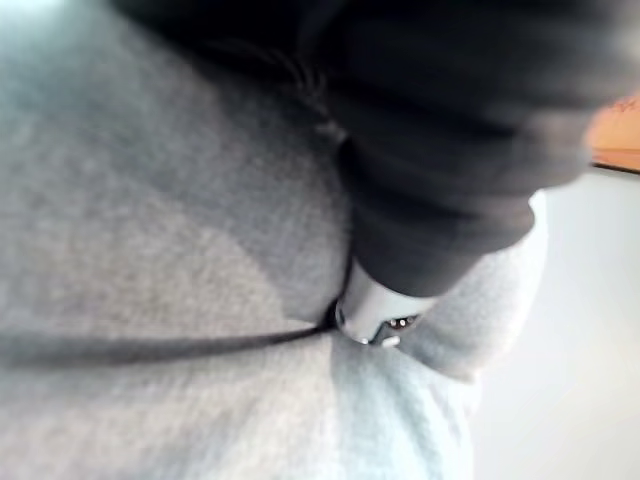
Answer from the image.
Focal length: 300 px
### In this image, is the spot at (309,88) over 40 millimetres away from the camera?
Yes

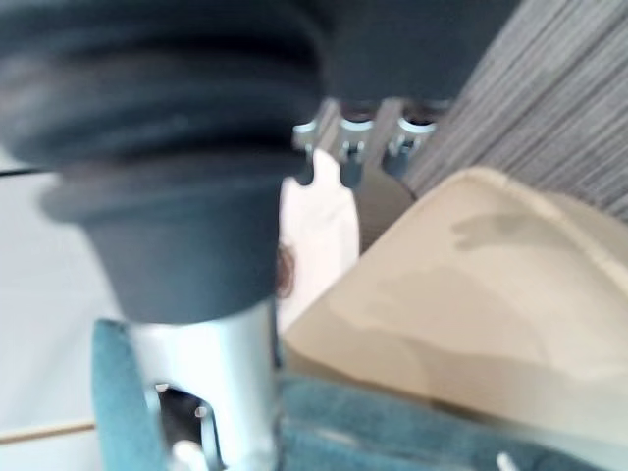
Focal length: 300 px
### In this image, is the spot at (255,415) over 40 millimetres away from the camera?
Yes

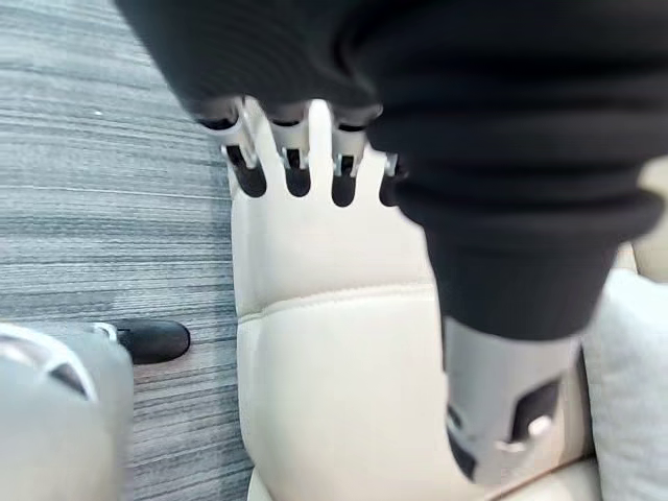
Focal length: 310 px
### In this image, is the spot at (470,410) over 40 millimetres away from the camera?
Yes

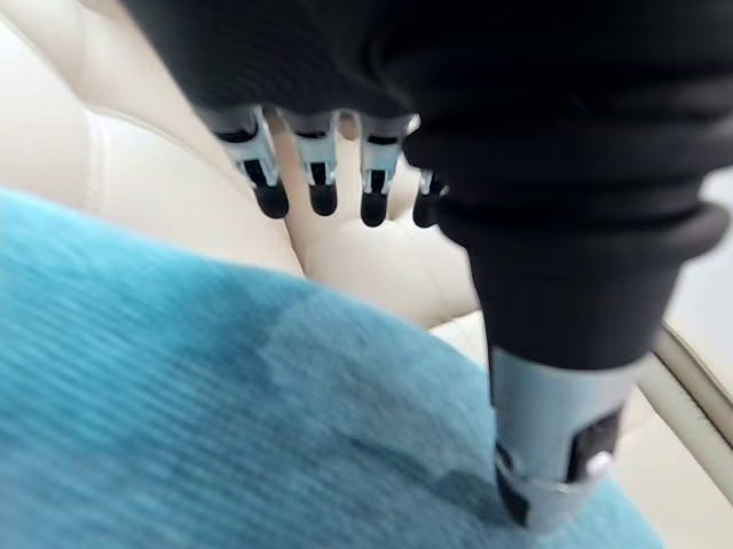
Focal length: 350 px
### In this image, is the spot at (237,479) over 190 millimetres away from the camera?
No

